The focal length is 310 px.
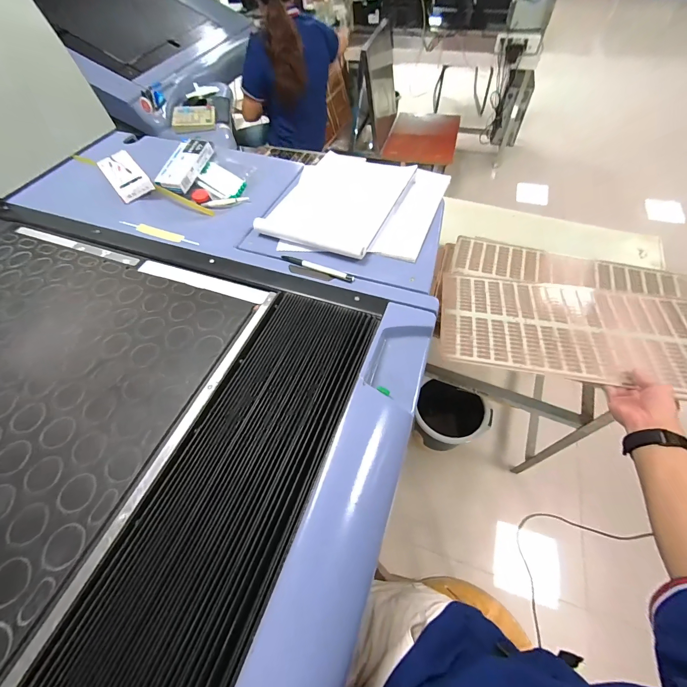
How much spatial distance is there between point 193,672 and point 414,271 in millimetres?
536

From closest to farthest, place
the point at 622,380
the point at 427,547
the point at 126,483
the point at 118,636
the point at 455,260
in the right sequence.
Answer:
the point at 118,636
the point at 126,483
the point at 622,380
the point at 455,260
the point at 427,547

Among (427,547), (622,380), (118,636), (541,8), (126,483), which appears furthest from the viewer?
(541,8)

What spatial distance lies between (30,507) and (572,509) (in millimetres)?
1461

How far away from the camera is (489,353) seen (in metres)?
0.59

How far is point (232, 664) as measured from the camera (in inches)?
10.91

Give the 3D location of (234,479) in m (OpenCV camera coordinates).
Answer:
(-0.128, 0.160, 0.369)

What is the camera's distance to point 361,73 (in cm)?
168.0

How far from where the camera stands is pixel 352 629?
0.32 metres

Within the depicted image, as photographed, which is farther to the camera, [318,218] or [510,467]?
[510,467]

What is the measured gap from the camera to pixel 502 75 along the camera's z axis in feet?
6.29

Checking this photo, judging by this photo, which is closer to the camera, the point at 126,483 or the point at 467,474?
the point at 126,483

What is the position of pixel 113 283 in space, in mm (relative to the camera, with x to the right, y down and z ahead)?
(-398, -103, 545)

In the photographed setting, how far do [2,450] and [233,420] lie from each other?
0.936 ft

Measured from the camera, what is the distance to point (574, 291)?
66.9cm

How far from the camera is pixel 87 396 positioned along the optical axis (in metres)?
0.43

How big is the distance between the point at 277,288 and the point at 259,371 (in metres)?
0.15

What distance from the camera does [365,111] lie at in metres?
2.11

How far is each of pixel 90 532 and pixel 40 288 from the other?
448 mm

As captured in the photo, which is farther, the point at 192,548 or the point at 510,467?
the point at 510,467

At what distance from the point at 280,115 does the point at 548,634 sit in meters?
2.15

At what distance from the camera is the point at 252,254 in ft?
1.88

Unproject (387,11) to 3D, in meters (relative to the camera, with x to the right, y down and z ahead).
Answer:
(0.251, -1.892, 1.795)
